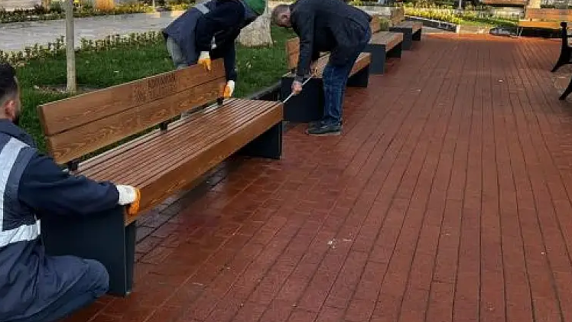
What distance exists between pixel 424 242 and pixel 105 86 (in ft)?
17.4

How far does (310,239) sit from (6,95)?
233cm

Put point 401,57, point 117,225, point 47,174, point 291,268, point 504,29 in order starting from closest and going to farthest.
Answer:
point 47,174, point 117,225, point 291,268, point 401,57, point 504,29

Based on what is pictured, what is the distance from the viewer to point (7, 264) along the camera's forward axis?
2.53m

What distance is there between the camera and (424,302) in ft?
11.9

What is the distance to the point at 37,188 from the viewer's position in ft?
8.36

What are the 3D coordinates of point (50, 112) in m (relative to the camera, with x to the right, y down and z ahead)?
(-1.18, -0.24, 3.28)

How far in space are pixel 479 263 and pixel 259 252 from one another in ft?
4.32

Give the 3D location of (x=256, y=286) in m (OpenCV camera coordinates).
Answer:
(-0.16, 0.69, 3.69)

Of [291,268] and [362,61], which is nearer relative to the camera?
[291,268]

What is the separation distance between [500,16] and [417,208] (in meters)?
23.0

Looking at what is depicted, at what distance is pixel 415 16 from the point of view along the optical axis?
995 inches

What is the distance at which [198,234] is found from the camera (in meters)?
4.36

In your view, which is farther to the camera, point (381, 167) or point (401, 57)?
point (401, 57)

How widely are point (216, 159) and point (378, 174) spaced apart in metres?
1.81

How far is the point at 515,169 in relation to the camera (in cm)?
612

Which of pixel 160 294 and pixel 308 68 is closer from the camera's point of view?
pixel 160 294

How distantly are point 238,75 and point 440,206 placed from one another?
4848 mm

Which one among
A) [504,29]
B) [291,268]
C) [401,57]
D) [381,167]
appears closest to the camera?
[291,268]

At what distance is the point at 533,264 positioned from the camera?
4173mm

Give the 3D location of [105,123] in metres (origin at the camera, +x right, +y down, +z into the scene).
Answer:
(-1.06, -0.22, 3.90)

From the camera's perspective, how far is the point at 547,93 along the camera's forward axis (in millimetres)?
10085

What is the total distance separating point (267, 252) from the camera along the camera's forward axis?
414cm
